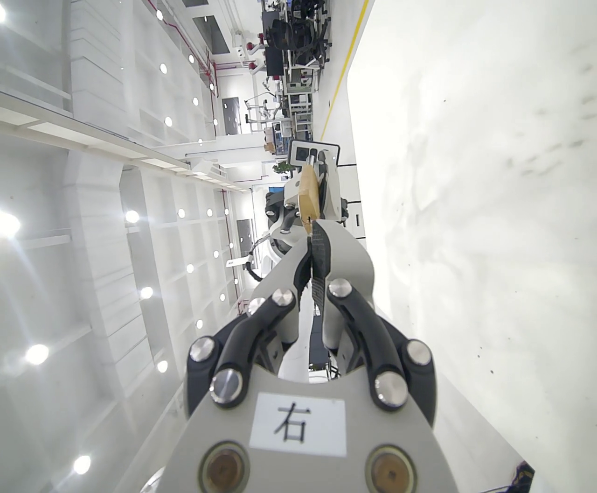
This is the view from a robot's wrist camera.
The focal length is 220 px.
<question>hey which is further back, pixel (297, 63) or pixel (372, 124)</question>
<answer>pixel (297, 63)</answer>
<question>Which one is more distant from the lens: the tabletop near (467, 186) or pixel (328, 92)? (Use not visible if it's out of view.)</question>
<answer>pixel (328, 92)</answer>
